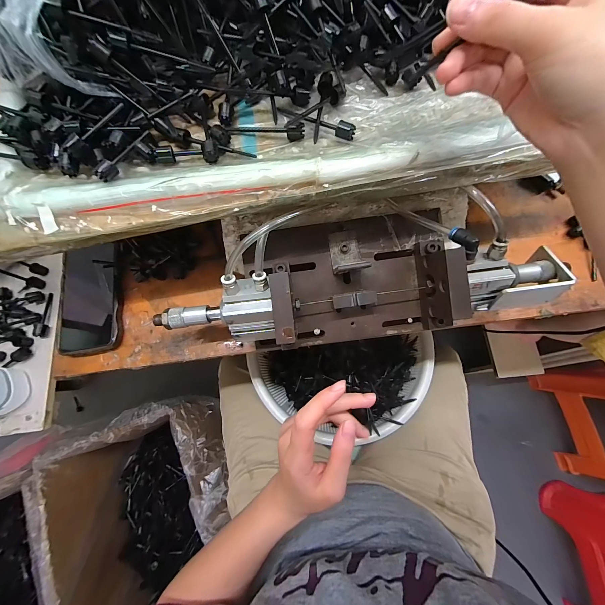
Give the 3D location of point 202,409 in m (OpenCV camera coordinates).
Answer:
(-0.236, 0.255, 0.634)

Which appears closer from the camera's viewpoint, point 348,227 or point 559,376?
point 348,227

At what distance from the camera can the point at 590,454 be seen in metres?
0.834

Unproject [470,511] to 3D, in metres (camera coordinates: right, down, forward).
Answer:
(0.243, 0.302, 0.386)

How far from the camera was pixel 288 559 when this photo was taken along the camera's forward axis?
0.304 metres

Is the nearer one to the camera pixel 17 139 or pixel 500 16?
pixel 500 16

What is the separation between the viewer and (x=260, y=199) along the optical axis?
246 mm

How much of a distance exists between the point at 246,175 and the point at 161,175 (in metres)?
0.079

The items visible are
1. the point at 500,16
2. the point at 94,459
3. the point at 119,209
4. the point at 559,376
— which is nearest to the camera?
the point at 500,16

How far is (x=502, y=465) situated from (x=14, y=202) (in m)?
1.321

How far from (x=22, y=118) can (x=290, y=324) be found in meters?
0.314

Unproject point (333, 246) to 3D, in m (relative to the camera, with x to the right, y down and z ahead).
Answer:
(0.038, -0.067, 0.323)

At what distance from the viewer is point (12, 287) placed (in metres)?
0.381

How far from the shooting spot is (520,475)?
2.963ft

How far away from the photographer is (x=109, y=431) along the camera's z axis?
569 mm

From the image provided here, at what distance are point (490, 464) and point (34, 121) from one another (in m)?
1.329

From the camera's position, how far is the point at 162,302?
37.4 centimetres

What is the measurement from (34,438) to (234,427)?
2.137ft

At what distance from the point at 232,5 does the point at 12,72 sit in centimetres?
22.0

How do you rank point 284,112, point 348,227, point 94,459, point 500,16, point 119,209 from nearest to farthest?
point 500,16 < point 119,209 < point 284,112 < point 348,227 < point 94,459

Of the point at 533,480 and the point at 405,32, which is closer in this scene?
the point at 405,32

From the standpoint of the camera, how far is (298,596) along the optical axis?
0.740ft

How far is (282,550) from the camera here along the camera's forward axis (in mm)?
311
